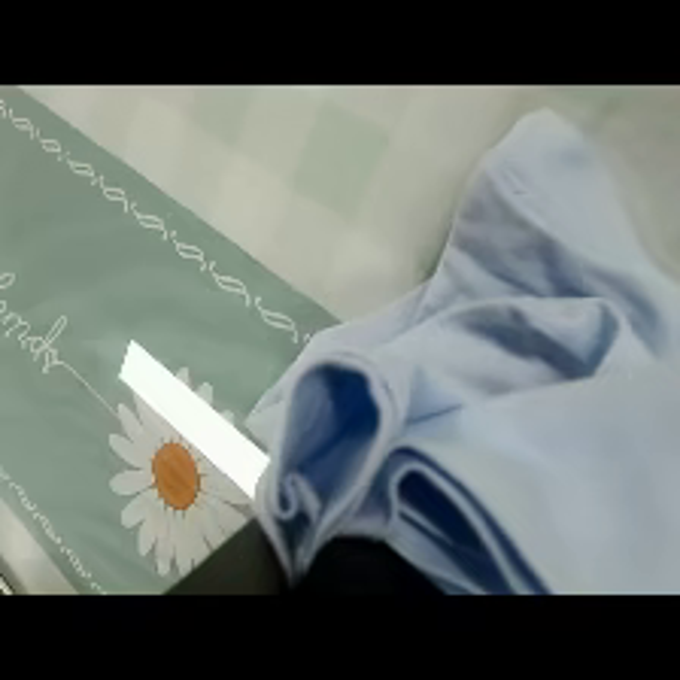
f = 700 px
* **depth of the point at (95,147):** 42.0 centimetres
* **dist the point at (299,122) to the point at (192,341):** 13.1 centimetres
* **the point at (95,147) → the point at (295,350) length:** 19.1 centimetres
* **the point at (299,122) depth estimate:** 32.9 centimetres
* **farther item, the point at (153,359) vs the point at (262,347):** The point at (153,359)
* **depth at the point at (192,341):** 38.8 centimetres
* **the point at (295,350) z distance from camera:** 34.3 centimetres
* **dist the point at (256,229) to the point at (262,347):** 6.0 centimetres
